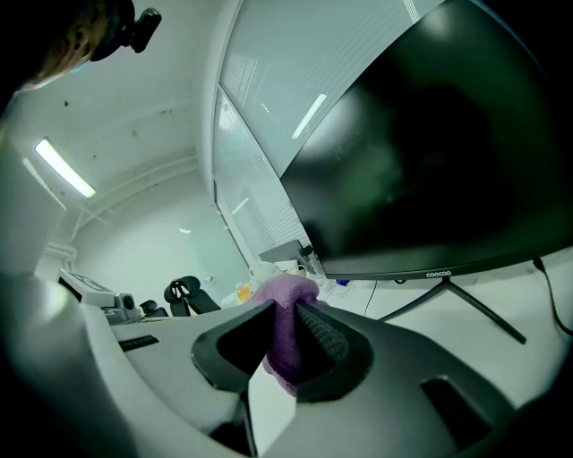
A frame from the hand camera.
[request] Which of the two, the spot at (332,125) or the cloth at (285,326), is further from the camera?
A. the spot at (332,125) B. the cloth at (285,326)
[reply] A
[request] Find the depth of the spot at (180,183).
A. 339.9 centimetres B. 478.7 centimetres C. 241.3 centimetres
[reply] C
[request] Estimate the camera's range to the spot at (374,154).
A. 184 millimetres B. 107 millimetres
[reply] A
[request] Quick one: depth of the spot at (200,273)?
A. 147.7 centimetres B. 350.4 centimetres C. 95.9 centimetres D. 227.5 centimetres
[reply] D
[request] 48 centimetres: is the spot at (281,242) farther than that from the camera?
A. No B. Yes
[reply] B
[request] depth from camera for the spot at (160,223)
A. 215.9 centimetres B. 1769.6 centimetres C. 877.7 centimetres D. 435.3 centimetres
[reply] A
